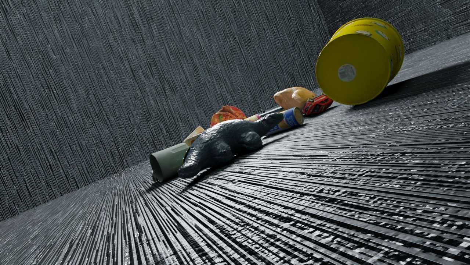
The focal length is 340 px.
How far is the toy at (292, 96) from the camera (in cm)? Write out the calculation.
Edges: (273, 95), (315, 96)
Actual size ≈ 14.5 cm
Size in the image = √((315 − 273)² + (96 − 95)²) = 42 px
Distance from the camera = focal length × actual size / size in the image = 340 × 14.5 / 42 = 117.4 cm
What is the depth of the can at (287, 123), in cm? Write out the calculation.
Edges: (264, 135), (303, 122)
Actual size ≈ 12.1 cm
Size in the image = √((303 − 264)² + (135 − 122)²) = 41 px
Distance from the camera = focal length × actual size / size in the image = 340 × 12.1 / 41 = 100.3 cm
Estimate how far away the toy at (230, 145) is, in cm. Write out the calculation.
Edges: (183, 160), (283, 116)
Actual size ≈ 27.1 cm
Size in the image = √((283 − 183)² + (160 − 116)²) = 109 px
Distance from the camera = focal length × actual size / size in the image = 340 × 27.1 / 109 = 84.5 cm
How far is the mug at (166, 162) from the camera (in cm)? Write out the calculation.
Edges: (149, 161), (188, 147)
Actual size ≈ 12.1 cm
Size in the image = √((188 − 149)² + (161 − 147)²) = 41 px
Distance from the camera = focal length × actual size / size in the image = 340 × 12.1 / 41 = 100.3 cm
